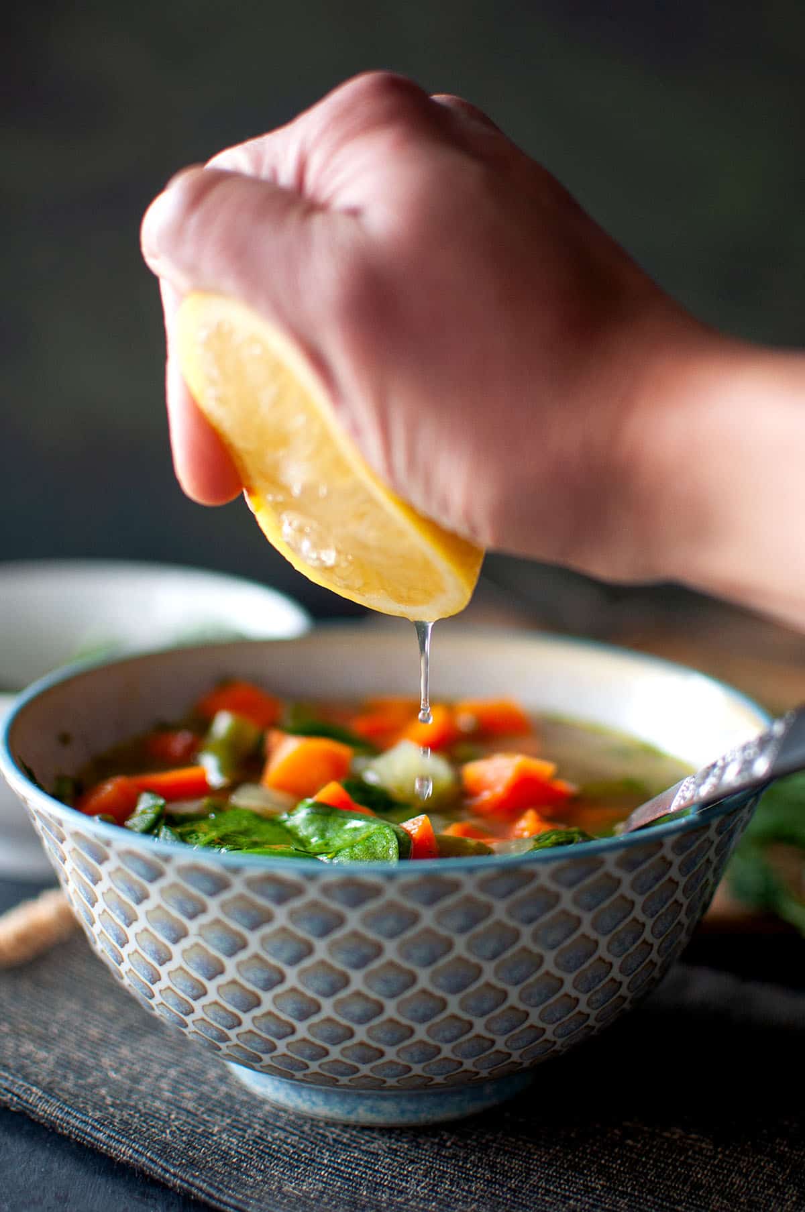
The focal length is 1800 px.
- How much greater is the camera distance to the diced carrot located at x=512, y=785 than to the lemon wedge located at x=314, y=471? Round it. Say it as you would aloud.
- Seven centimetres.
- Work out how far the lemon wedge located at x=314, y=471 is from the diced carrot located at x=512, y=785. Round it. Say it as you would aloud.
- Ten centimetres.
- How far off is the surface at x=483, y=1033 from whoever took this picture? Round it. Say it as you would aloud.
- Thirty-two centimetres.
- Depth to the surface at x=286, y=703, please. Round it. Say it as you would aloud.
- Forty-five centimetres.
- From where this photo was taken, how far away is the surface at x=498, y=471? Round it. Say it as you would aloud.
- Thirty centimetres.
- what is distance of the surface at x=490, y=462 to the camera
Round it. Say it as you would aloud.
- Thirty centimetres.
